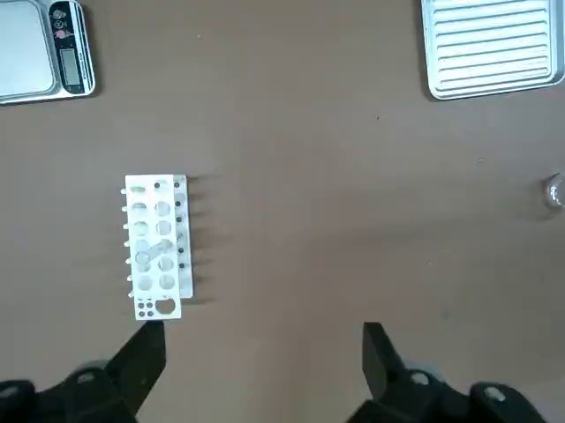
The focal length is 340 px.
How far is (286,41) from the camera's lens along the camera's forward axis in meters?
0.582

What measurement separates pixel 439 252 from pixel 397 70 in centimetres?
34.3

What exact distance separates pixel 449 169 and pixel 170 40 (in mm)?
540

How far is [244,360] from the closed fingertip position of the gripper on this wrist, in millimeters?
541

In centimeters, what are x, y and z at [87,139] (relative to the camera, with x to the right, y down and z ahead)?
(-33.3, -13.1, 57.8)

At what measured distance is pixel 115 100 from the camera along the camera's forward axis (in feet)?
1.882

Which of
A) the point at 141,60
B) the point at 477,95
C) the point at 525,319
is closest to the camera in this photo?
the point at 141,60

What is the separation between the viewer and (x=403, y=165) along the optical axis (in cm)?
62.1

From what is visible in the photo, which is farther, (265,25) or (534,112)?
(534,112)

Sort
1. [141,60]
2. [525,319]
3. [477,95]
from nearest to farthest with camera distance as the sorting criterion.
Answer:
[141,60] → [477,95] → [525,319]

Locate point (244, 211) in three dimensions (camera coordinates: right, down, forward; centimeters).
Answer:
(-6.9, -1.0, 61.1)

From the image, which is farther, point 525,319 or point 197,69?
point 525,319

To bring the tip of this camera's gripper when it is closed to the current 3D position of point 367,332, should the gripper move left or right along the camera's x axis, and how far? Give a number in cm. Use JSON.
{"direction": "right", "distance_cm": 4.4}

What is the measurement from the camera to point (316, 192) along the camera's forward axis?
0.616 metres

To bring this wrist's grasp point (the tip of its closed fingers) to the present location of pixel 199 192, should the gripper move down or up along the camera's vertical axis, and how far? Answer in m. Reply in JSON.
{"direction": "up", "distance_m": 0.093}

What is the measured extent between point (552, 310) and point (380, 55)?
0.600 meters

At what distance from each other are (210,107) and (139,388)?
0.535 m

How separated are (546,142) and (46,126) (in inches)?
35.07

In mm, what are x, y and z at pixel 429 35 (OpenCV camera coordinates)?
(253, -315, 590)

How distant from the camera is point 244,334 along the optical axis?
63.8 centimetres

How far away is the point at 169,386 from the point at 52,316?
247 millimetres

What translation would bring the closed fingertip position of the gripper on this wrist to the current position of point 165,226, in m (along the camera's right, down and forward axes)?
(-0.168, -0.035, 0.354)

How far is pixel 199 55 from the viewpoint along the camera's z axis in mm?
575

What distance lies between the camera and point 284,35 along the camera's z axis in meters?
0.580

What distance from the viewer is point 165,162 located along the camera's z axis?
0.592 m

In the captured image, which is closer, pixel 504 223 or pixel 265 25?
pixel 265 25

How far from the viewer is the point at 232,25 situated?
0.573m
